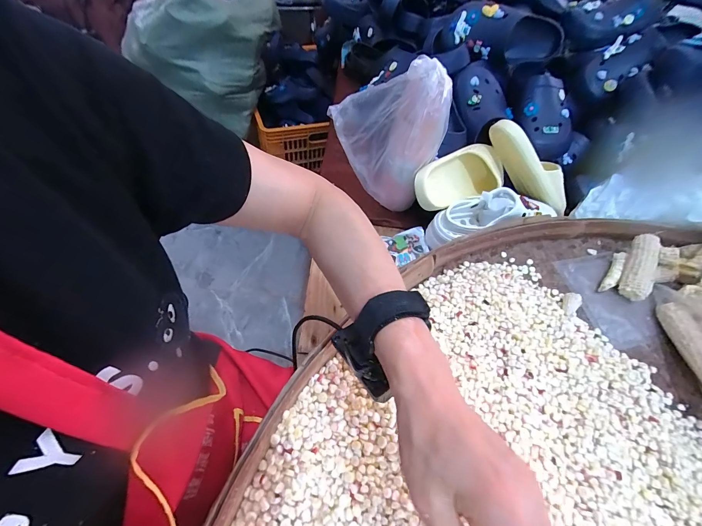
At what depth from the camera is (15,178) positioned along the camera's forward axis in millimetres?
129

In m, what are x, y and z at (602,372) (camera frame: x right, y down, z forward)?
(0.347, 0.151, 0.413)

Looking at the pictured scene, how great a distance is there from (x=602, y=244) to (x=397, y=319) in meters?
0.56

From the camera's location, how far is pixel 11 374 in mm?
125

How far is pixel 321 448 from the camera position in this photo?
0.33m

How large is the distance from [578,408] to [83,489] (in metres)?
0.49

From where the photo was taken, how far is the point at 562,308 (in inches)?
18.34

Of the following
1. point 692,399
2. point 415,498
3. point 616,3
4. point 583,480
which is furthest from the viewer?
point 616,3

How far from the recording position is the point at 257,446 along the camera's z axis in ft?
1.00

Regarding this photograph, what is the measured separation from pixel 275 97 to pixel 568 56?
109.1 cm

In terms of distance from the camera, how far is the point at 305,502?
0.994ft

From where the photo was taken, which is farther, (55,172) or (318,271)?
(318,271)

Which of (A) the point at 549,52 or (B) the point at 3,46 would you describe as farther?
(A) the point at 549,52

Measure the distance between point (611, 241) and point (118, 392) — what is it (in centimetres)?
73.2

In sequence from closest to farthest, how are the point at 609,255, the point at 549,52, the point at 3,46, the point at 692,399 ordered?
1. the point at 3,46
2. the point at 692,399
3. the point at 609,255
4. the point at 549,52

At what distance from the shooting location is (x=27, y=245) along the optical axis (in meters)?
0.14

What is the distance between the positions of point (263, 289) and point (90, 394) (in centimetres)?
106.5

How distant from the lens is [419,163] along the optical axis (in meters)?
0.50

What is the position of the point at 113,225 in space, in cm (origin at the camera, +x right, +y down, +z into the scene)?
(-13.0, -2.1, 16.4)

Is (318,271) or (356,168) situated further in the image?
(356,168)

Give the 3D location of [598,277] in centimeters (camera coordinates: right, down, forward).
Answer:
(42.3, 2.5, 51.3)

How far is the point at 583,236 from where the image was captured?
0.55m

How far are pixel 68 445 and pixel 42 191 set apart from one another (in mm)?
121
